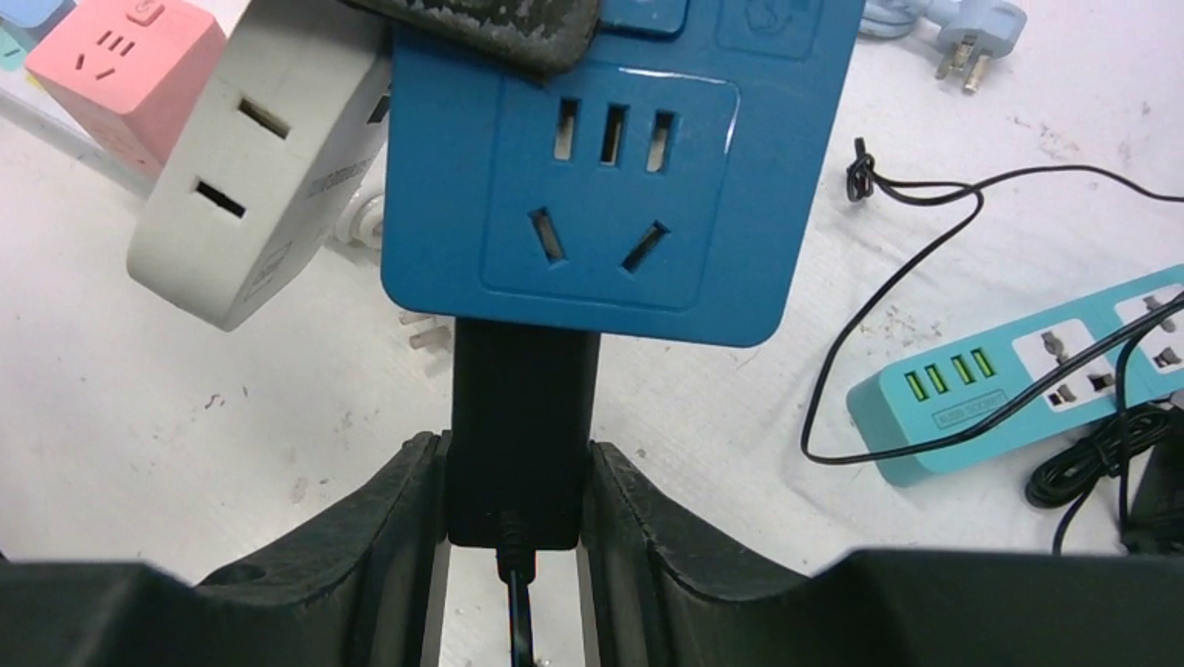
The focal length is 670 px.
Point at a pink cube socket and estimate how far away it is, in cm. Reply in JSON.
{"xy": [125, 60], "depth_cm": 26.6}
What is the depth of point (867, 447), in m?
0.296
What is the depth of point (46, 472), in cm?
30.6
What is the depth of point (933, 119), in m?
0.352
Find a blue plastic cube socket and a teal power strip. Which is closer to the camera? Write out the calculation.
Blue plastic cube socket: pixel (605, 185), depth ≈ 9.1 cm
Teal power strip: pixel (936, 392), depth ≈ 27.4 cm
Comparison: 9.1 < 27.4
Closer to the camera: blue plastic cube socket
